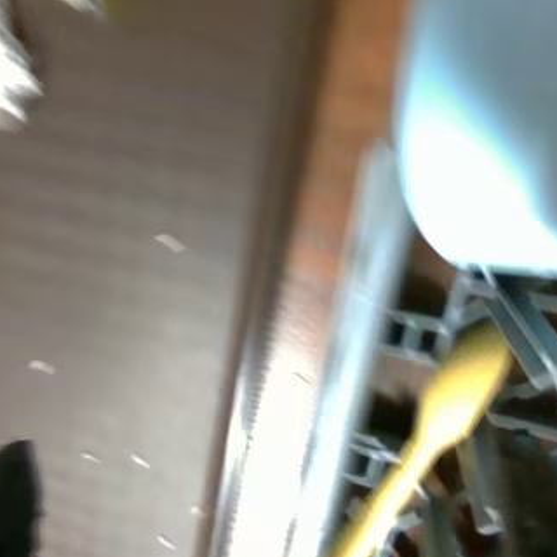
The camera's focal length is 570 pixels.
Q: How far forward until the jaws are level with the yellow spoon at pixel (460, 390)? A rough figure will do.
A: 11 cm ahead.
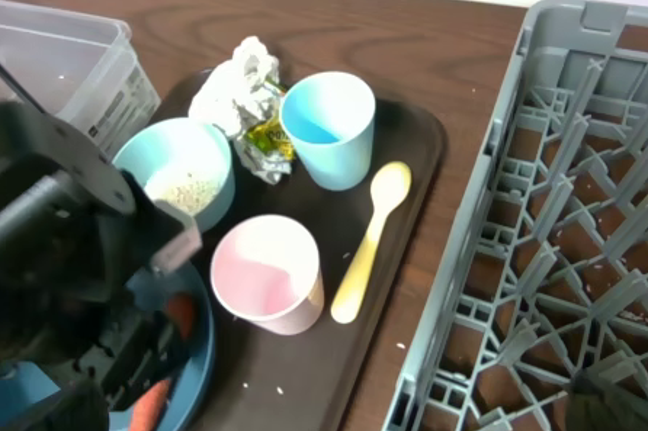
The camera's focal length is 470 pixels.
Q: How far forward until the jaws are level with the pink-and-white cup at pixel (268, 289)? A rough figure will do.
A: 27 cm ahead.
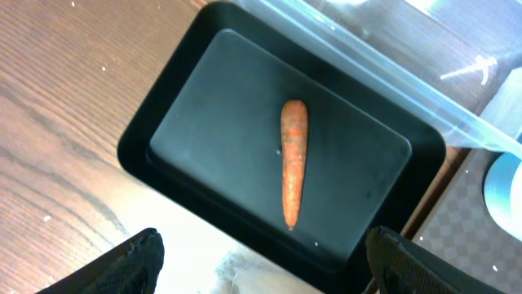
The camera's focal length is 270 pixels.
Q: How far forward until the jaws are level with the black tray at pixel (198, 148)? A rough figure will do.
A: 18 cm ahead.
